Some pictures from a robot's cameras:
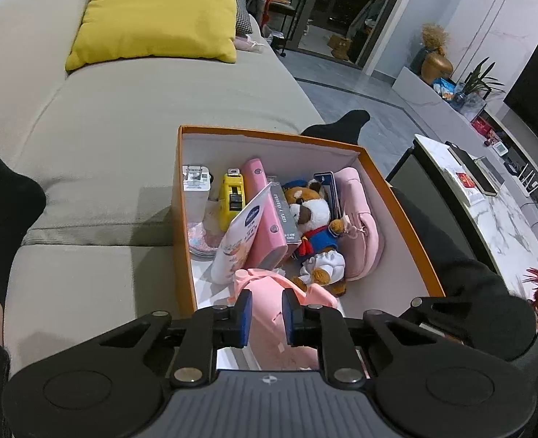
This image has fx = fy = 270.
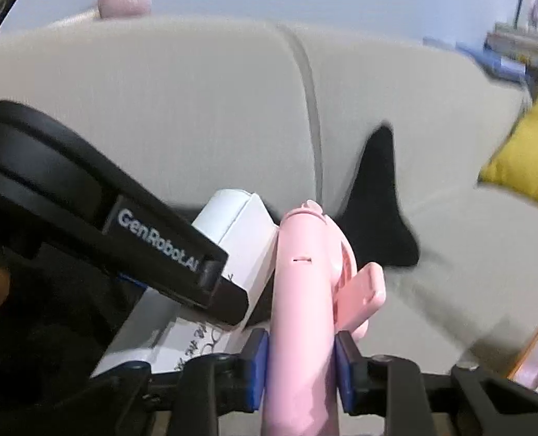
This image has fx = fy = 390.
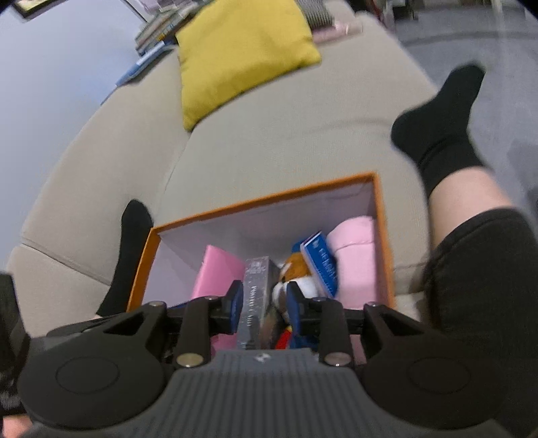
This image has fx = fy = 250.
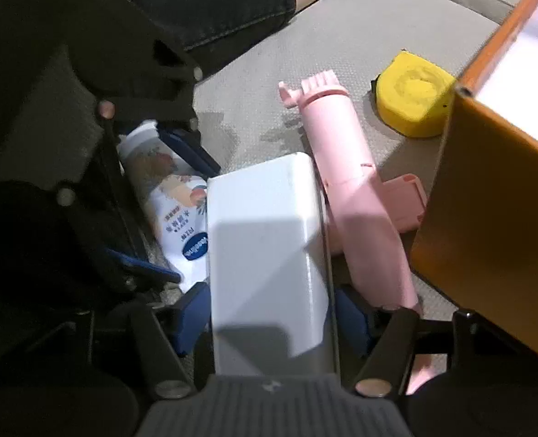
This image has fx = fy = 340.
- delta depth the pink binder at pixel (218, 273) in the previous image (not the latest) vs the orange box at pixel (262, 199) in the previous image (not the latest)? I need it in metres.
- Around 0.029 meters.
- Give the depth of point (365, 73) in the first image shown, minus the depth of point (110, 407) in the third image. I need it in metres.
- 2.281 meters.
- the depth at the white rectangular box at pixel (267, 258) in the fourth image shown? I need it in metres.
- Around 0.127 meters.
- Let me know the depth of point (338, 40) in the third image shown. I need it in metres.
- Around 0.527 meters.
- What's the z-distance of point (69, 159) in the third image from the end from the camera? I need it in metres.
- Around 0.080 meters.
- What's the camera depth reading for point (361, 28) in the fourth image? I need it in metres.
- Around 0.228 meters.
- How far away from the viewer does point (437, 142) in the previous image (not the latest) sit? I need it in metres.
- Around 0.214 meters.
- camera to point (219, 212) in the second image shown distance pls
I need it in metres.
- Around 0.199 meters.
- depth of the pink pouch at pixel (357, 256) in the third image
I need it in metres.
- Around 0.143 meters.
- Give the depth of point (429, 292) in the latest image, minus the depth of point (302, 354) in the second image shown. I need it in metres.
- 0.023 meters.
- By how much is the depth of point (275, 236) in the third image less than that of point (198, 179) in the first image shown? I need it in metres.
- 0.044 meters.
